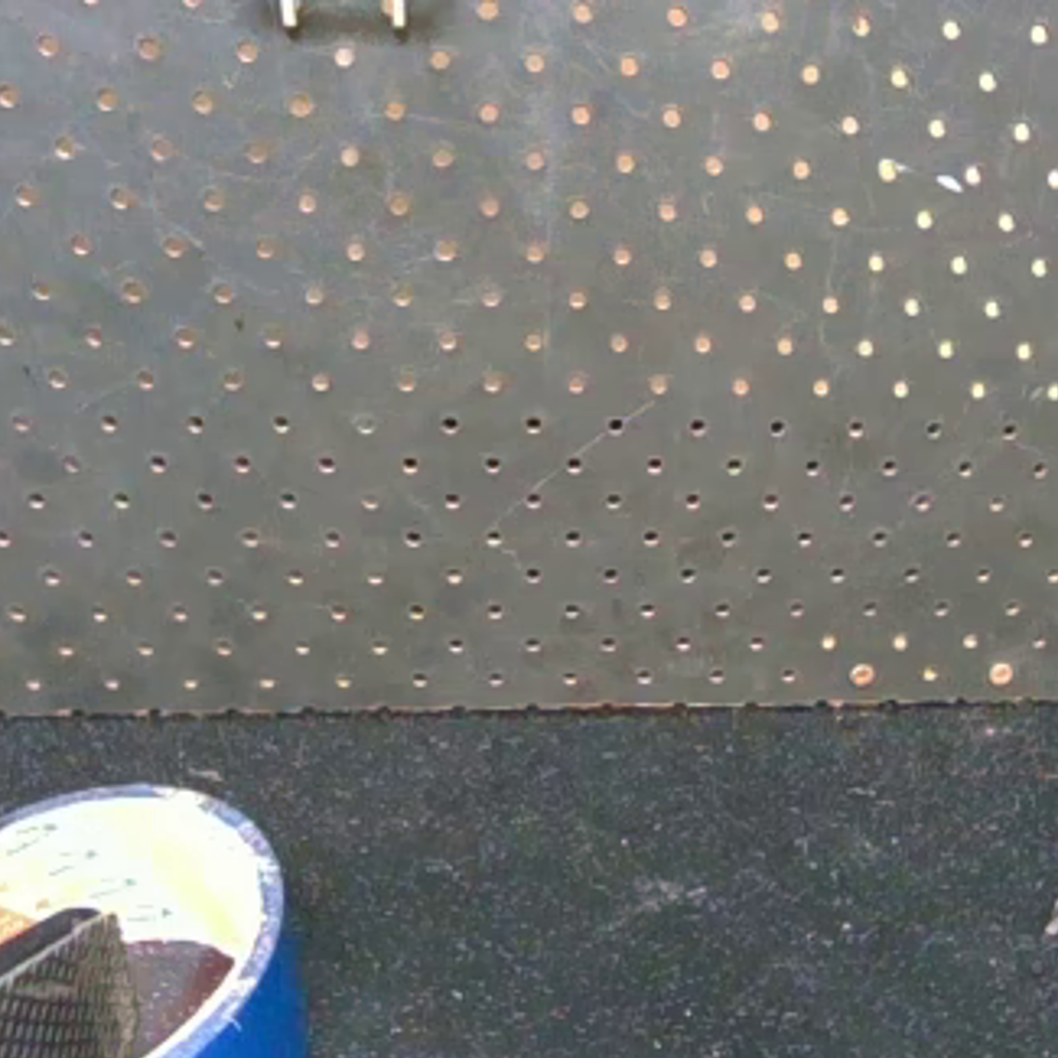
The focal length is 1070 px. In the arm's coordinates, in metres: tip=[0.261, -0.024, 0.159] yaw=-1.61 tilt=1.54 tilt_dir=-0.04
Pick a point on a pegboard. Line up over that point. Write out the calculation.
Pegboard: pixel (597, 353)
Going straight down, the gripper lands: below the picture
Offset right in the picture: about -0.011 m
Offset up in the picture: about 0.243 m
Picture right, in the arm's axes = (cos(yaw), sin(yaw)) = (cos(-1.61), sin(-1.61)) = (-0.039, -0.999)
Picture up, in the arm's axes = (-sin(yaw), cos(yaw)) = (0.999, -0.039)
Move = offset right * picture right + offset up * picture up = -0.011 * (-0.039, -0.999) + 0.243 * (0.999, -0.039) = (0.243, 0.002) m
New position = tip + move = (0.261, -0.024) + (0.243, 0.002) = (0.504, -0.022) m
Distance to move = sqrt(0.243^2 + 0.002^2) = 0.243 m
Lined up before the move (within 0.02 m)? 0.243 >= 0.02, so no
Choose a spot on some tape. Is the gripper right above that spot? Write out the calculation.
Tape: pixel (148, 851)
Going straight down, the gripper lands: below the picture
Offset right in the picture: about -0.114 m
Offset up in the picture: about 0.123 m
Picture right, in the arm's axes = (cos(yaw), sin(yaw)) = (cos(-1.61), sin(-1.61)) = (-0.039, -0.999)
Picture up, in the arm's axes = (-sin(yaw), cos(yaw)) = (0.999, -0.039)
Move = offset right * picture right + offset up * picture up = -0.114 * (-0.039, -0.999) + 0.123 * (0.999, -0.039) = (0.127, 0.109) m
New position = tip + move = (0.261, -0.024) + (0.127, 0.109) = (0.388, 0.085) m
Distance to move = sqrt(0.127^2 + 0.109^2) = 0.167 m
Lined up (within 0.02 m)? 0.167 >= 0.02, so no
